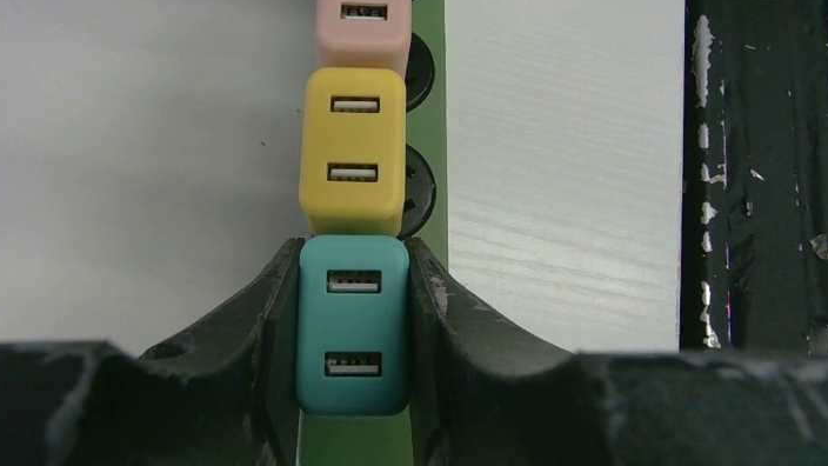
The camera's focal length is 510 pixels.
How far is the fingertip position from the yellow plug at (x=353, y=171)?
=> 0.034 metres
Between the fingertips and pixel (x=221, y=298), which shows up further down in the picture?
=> pixel (x=221, y=298)
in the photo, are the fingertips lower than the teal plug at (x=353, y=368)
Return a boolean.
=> false
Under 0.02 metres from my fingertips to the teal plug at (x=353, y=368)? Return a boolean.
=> false
